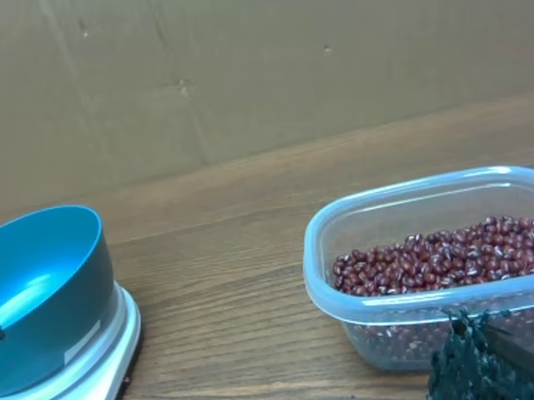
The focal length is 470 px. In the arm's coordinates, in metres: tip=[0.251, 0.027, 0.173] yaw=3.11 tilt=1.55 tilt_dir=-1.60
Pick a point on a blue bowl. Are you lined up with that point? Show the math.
Blue bowl: at (29, 275)
Spot straight below the gripper: below the image
Gap right in the image ≈ -0.224 m
Gap up in the image ≈ 0.267 m
Image right, in the arm's axes = (cos(yaw), sin(yaw)) = (cos(3.11), sin(3.11)) = (-1.000, 0.032)
Image up, in the arm's axes = (-sin(yaw), cos(yaw)) = (-0.032, -1.000)
Move = gap right × image right + gap up × image up = -0.224 × (-1.000, 0.032) + 0.267 × (-0.032, -1.000) = (0.215, -0.274) m
Goal = tip + move = (0.251, 0.027) + (0.215, -0.274) = (0.466, -0.247) m
Length of the move = √(0.215² + (-0.274)²) = 0.348 m
Lined up (within 0.02 m)? 0.348 ≥ 0.02, so no
